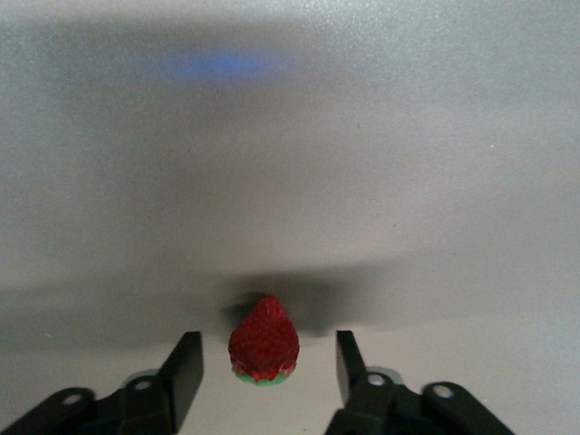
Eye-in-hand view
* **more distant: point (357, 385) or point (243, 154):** point (243, 154)
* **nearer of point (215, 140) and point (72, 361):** point (215, 140)
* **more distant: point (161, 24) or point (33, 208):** point (33, 208)
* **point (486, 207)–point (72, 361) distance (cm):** 20.8
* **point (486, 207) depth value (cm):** 14.9
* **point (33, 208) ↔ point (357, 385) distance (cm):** 13.7
